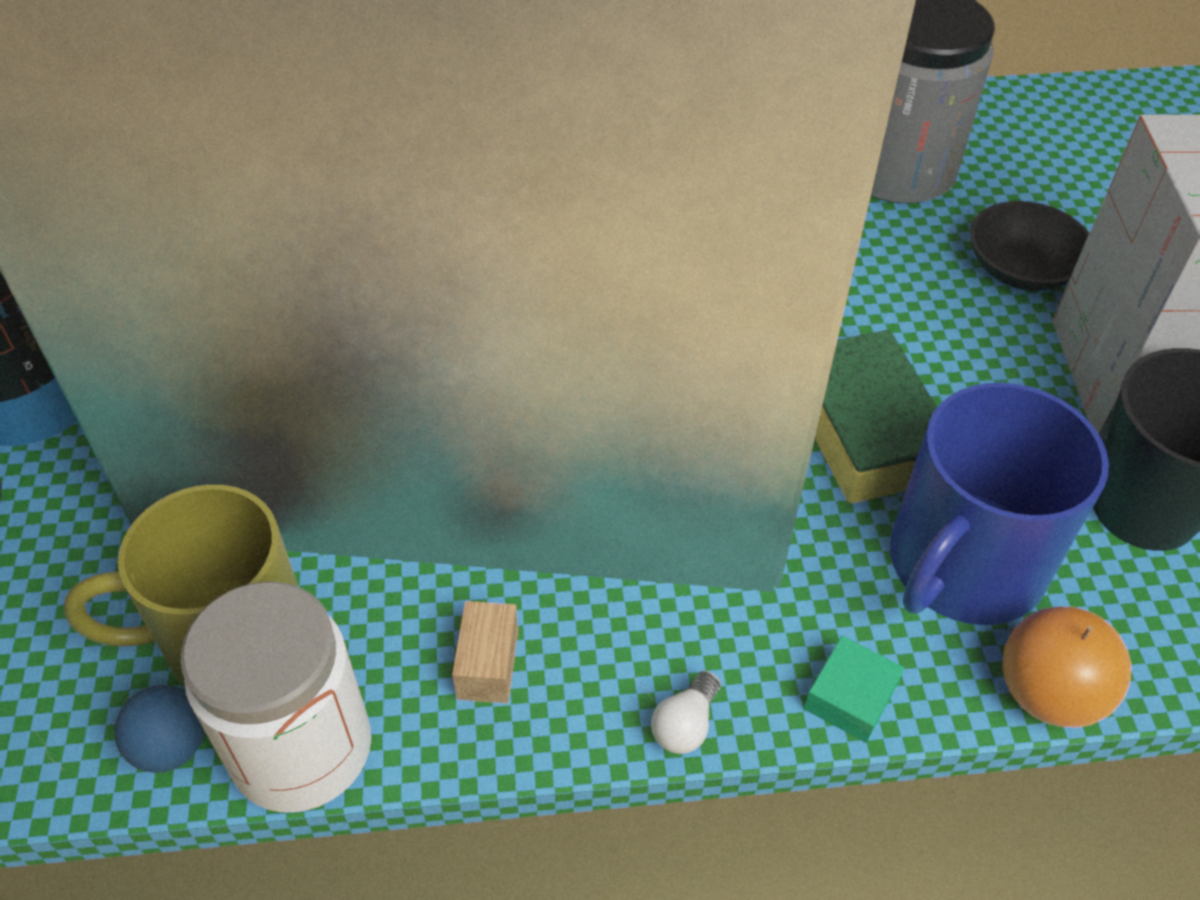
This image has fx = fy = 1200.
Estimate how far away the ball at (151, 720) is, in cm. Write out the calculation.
True size ≈ 4.2 cm
Endpoints: (137, 692), (175, 768)
Apparent size = sqrt((175 - 137)^2 + (768 - 692)^2) = 85 px
Depth = focal length * true size / apparent size = 1200 * 4.2 / 85 = 59.3 cm
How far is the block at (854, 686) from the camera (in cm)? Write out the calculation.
True size ≈ 4.4 cm
Endpoints: (833, 725), (873, 651)
Apparent size = sqrt((873 - 833)^2 + (725 - 651)^2) = 84 px
Depth = focal length * true size / apparent size = 1200 * 4.4 / 84 = 62.9 cm
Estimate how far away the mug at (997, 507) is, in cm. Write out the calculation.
True size ≈ 13.3 cm
Endpoints: (959, 621), (1038, 390)
Apparent size = sqrt((1038 - 959)^2 + (621 - 390)^2) = 244 px
Depth = focal length * true size / apparent size = 1200 * 13.3 / 244 = 65.4 cm
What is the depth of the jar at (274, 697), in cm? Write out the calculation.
True size ≈ 6.9 cm
Endpoints: (200, 722), (352, 672)
Apparent size = sqrt((352 - 200)^2 + (722 - 672)^2) = 160 px
Depth = focal length * true size / apparent size = 1200 * 6.9 / 160 = 51.8 cm
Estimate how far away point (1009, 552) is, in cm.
61.3
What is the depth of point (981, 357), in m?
0.797
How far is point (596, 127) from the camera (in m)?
0.447
